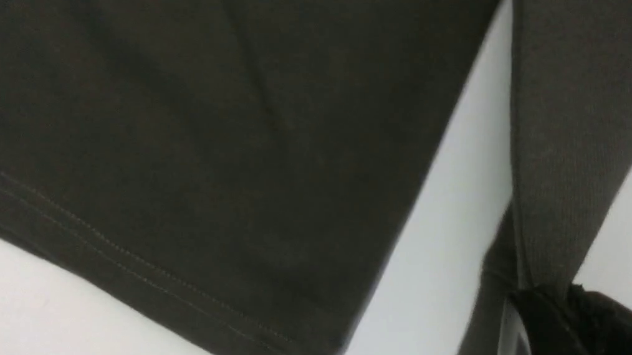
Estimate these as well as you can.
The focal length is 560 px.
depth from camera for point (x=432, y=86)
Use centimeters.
22.9 cm
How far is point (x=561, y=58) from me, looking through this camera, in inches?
7.8 in
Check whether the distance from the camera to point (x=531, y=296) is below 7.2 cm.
Nope
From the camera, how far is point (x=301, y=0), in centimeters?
23.3 cm
